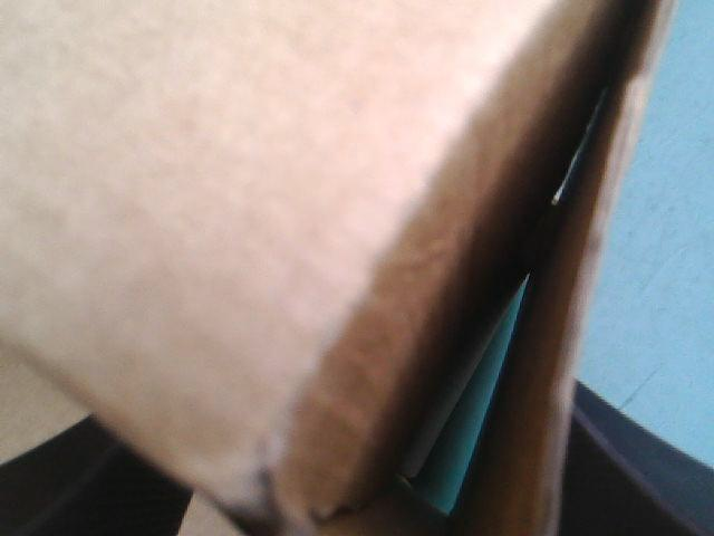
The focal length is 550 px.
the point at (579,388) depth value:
10 cm
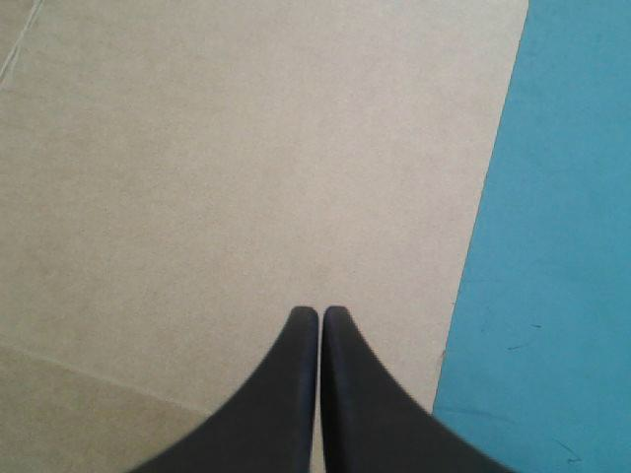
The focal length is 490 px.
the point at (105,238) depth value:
26 cm
